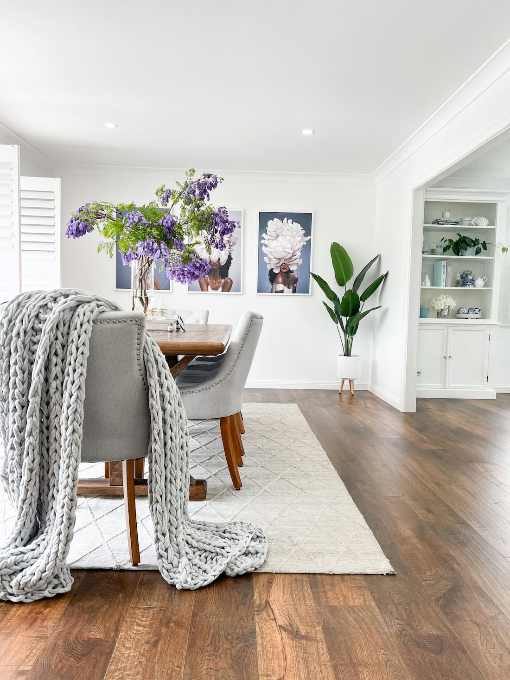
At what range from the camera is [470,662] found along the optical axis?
4.15ft

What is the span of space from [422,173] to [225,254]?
2206 millimetres

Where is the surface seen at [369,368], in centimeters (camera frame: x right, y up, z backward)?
(130, -32, -555)

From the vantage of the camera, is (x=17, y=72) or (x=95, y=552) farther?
(x=17, y=72)

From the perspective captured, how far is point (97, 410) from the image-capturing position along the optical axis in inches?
62.0

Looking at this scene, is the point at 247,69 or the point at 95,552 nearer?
the point at 95,552

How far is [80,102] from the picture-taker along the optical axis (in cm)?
355

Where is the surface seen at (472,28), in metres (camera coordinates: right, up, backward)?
(1.09, 1.56, -2.44)

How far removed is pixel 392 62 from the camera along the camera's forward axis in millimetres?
2832

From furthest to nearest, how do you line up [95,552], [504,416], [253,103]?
[504,416]
[253,103]
[95,552]

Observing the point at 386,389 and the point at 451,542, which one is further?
the point at 386,389

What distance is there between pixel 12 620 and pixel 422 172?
406 cm

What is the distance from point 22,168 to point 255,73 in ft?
8.95

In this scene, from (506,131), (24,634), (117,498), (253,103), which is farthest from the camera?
(253,103)

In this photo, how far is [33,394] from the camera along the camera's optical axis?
1.47 meters

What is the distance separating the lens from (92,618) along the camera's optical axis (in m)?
1.42

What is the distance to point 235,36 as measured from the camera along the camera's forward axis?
2582mm

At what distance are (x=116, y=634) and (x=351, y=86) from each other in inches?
127

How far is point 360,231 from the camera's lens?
5.46m

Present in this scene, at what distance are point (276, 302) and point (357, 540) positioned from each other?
3756 millimetres

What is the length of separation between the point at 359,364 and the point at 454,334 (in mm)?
1016

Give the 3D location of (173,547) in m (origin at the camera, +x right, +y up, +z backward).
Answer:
(-0.28, -0.70, -1.65)

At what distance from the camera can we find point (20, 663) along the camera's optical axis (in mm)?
1237
